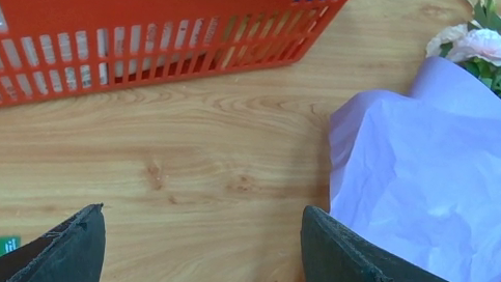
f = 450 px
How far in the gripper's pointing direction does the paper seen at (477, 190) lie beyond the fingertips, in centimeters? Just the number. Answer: 16.8
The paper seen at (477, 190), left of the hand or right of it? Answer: right
